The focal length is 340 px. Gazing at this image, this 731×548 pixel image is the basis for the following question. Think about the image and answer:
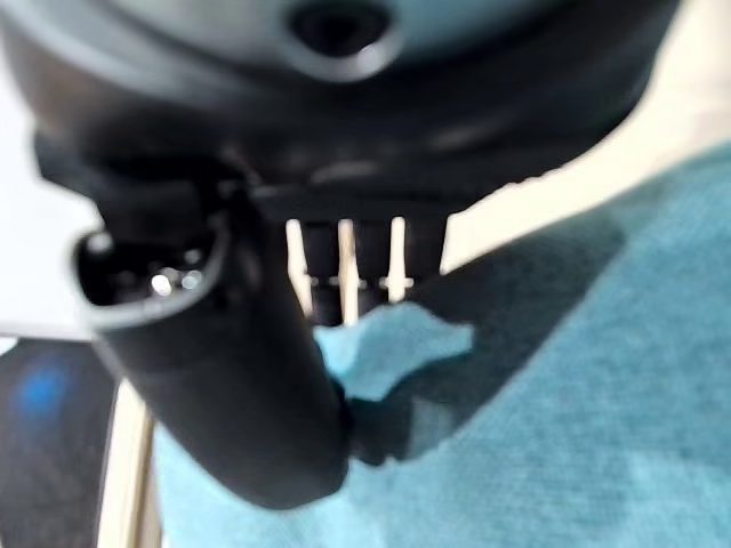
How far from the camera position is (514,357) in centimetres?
8.0

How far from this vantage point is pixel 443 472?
0.08 m

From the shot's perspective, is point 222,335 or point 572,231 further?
point 572,231

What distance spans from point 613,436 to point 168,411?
3.40 inches

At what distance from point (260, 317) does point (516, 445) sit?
0.200ft

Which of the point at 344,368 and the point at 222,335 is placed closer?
the point at 222,335

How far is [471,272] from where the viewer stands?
0.09 metres

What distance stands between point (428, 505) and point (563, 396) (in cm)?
4.1

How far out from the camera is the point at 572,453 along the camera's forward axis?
2.74 inches

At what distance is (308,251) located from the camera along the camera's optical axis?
14.8 centimetres

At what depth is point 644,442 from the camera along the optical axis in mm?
64

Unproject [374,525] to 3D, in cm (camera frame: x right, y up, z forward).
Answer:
(0.2, -6.3, 9.1)

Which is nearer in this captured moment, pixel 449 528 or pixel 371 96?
pixel 371 96

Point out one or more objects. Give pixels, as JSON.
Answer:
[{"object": "fabric", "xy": [548, 434]}]

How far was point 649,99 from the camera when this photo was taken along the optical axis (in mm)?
252

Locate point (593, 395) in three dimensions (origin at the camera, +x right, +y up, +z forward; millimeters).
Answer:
(47, -23, 72)

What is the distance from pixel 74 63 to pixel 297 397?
0.214ft

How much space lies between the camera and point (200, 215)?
5.8cm
